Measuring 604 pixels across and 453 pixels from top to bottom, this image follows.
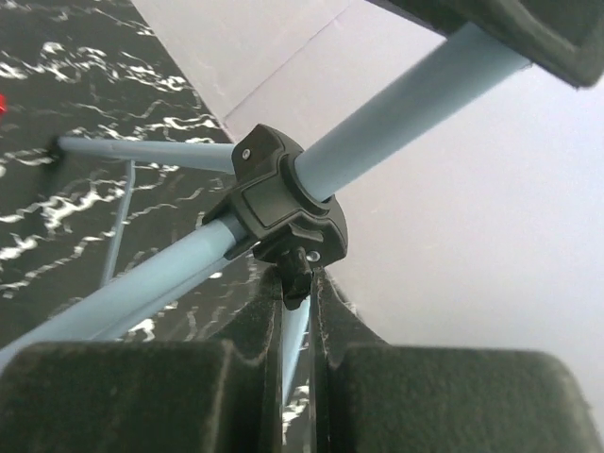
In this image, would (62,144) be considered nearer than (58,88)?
Yes

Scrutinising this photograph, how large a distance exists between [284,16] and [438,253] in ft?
1.33

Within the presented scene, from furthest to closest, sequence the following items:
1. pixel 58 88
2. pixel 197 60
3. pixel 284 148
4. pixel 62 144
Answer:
pixel 197 60 → pixel 58 88 → pixel 62 144 → pixel 284 148

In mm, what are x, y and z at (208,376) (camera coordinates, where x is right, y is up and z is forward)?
(-10, -16, 40)

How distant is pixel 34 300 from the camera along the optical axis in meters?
0.29

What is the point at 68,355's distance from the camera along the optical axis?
3.3 centimetres

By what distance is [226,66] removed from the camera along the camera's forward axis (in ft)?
1.85

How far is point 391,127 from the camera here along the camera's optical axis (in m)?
0.11

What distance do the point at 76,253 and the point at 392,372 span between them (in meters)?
0.36

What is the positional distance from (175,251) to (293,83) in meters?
0.47

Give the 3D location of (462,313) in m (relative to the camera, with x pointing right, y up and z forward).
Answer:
(0.251, -0.131, 0.576)

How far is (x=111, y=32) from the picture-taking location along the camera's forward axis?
505mm

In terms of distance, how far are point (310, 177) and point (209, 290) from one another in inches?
12.66

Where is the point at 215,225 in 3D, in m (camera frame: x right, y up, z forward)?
(-0.029, 0.002, 0.125)

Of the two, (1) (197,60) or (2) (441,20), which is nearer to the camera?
(2) (441,20)

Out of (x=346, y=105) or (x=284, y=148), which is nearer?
(x=284, y=148)

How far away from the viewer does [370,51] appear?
0.48m

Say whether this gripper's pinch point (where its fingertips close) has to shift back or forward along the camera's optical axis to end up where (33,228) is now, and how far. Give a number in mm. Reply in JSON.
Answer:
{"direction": "forward", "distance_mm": 163}

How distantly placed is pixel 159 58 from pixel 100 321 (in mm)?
552

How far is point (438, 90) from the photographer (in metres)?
0.10

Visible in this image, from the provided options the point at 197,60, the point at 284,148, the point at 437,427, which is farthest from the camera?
the point at 197,60

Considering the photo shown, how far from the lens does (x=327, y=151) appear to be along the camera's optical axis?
0.13m

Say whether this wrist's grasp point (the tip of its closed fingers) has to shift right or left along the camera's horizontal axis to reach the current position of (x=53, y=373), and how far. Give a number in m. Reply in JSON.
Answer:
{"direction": "left", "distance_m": 0.020}

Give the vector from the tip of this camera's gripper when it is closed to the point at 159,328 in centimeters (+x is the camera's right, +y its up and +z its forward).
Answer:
(-13.7, -7.5, 20.6)

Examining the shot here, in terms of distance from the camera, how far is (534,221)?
0.49 meters

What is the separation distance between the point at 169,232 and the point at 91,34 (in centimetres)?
29.0

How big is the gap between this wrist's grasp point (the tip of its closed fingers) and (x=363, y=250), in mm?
457
